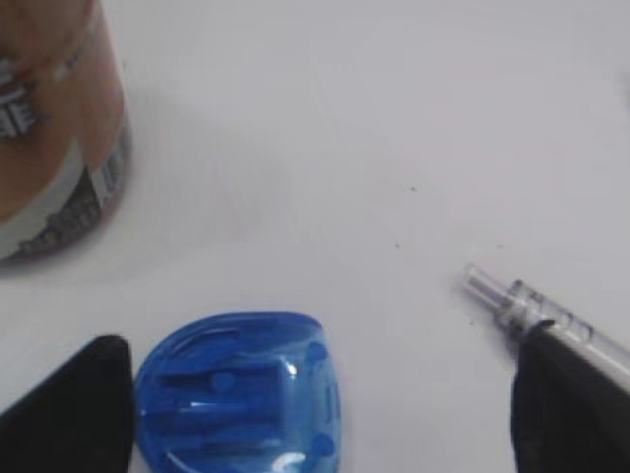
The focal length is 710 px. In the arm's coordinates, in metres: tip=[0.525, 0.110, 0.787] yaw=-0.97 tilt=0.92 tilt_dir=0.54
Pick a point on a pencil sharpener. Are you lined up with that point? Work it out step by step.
Pencil sharpener: pixel (237, 409)
Spot straight below the gripper: (313, 417)
Error right in the picture ≈ -0.015 m
Error up in the picture ≈ 0.002 m
Picture right, in the arm's axes = (cos(yaw), sin(yaw)) = (cos(-0.97), sin(-0.97)) = (0.565, -0.825)
Picture up, in the arm's axes = (-sin(yaw), cos(yaw)) = (0.825, 0.565)
Move = error right × picture right + error up × picture up = -0.015 × (0.565, -0.825) + 0.002 × (0.825, 0.565) = (-0.007, 0.014) m
Goal = tip + move = (0.525, 0.110) + (-0.007, 0.014) = (0.518, 0.124) m
Distance to move = √((-0.007)² + 0.014²) = 0.016 m
Lined up (within 0.02 m)? 0.016 < 0.02, so yes
